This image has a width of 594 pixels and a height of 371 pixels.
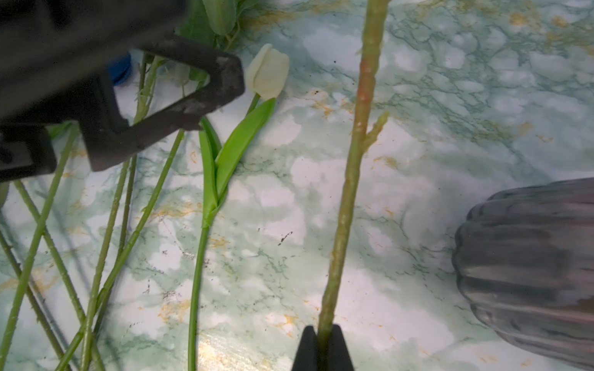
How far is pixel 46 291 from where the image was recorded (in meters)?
0.25

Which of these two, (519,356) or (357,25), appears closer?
(519,356)

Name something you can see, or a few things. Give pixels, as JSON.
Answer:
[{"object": "pink flower stem", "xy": [346, 200]}]

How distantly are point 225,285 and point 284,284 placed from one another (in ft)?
0.17

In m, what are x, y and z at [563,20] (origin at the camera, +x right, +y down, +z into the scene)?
(0.251, -0.146, 0.230)

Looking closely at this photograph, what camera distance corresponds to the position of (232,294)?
0.22 m

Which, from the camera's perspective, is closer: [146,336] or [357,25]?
[146,336]

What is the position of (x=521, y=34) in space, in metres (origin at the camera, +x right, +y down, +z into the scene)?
(0.212, -0.133, 0.233)

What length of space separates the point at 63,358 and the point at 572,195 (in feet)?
1.18

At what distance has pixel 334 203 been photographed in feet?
0.73

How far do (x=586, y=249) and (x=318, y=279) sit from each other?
159 mm

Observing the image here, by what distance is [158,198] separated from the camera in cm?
25.0

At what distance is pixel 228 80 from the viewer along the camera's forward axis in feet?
0.40

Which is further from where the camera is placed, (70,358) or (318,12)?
(318,12)

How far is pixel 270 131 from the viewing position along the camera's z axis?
0.817ft

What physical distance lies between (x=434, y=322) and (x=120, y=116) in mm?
237

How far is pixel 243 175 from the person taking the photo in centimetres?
24.3

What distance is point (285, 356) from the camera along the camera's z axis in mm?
202
